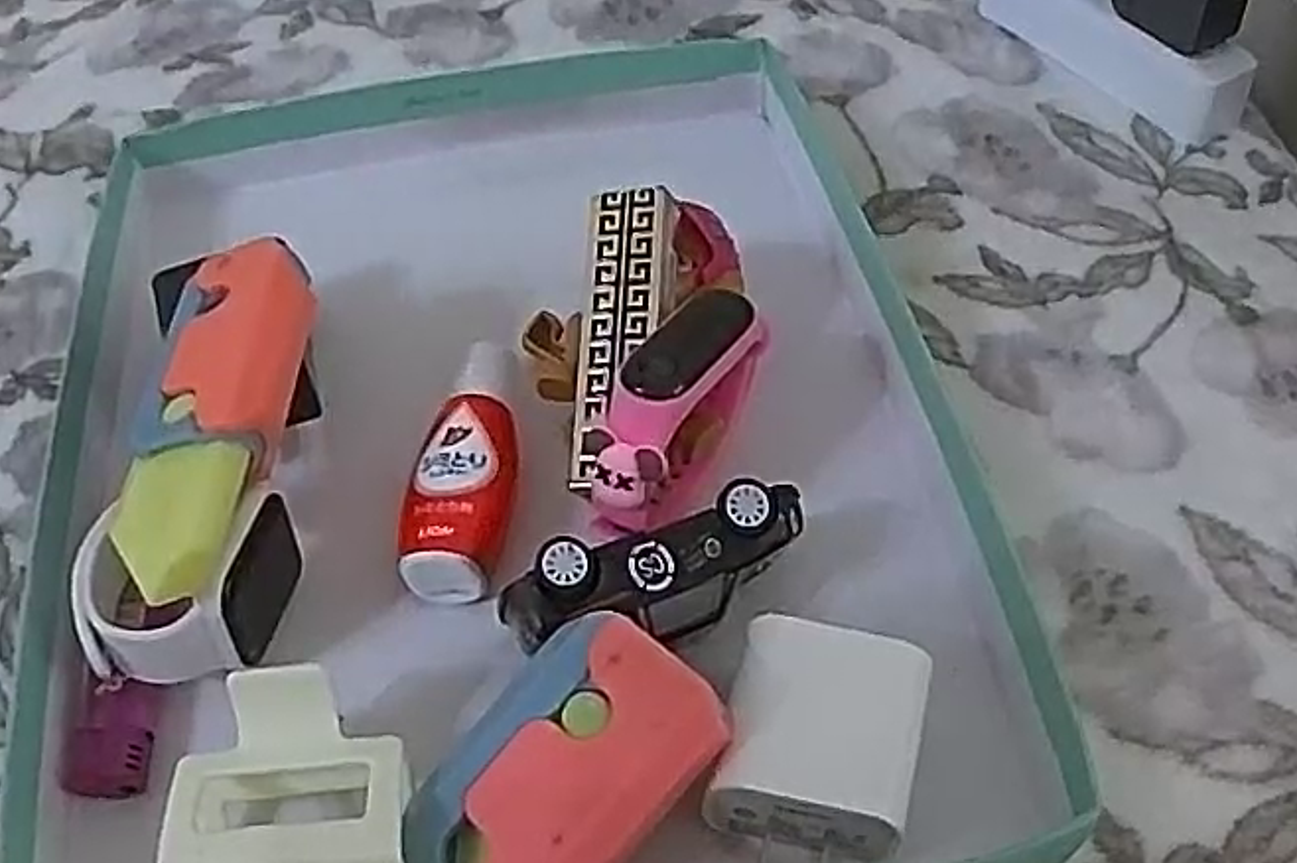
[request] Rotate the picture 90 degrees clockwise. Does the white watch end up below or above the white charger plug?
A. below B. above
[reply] B
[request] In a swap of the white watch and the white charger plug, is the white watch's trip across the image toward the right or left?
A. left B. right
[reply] B
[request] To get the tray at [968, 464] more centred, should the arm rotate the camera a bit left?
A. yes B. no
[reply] B
